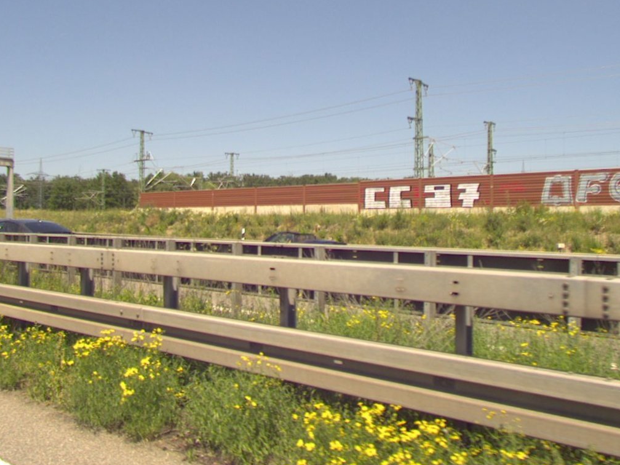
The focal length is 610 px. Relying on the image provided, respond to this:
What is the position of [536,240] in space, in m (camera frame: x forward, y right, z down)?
(33.01, 11.90, 0.37)

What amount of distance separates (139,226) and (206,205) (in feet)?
21.2

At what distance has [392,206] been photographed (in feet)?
142

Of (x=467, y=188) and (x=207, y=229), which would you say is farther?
(x=207, y=229)

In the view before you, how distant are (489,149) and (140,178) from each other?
43405mm

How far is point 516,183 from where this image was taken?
1491 inches

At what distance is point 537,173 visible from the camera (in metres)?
36.8

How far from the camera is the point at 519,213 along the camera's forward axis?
120 feet

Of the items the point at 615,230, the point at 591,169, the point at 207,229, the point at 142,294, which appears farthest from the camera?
the point at 207,229

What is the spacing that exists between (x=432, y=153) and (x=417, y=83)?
12.0 meters

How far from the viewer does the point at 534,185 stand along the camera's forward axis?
3719 centimetres

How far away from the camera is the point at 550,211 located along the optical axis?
120 ft

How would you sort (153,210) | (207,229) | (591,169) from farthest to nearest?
(153,210) → (207,229) → (591,169)

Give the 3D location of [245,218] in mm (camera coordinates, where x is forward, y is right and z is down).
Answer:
(49198, -5222, -1103)

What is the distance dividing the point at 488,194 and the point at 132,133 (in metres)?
51.5

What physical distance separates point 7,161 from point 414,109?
134 ft

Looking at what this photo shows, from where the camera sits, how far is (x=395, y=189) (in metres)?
43.1

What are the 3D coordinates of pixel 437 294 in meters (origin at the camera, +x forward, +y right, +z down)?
(13.62, 2.77, 1.32)

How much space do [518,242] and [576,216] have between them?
12.7 ft

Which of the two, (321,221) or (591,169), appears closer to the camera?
(591,169)

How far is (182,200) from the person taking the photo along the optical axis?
184 feet

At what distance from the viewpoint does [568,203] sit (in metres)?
36.0

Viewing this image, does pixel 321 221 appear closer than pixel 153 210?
Yes
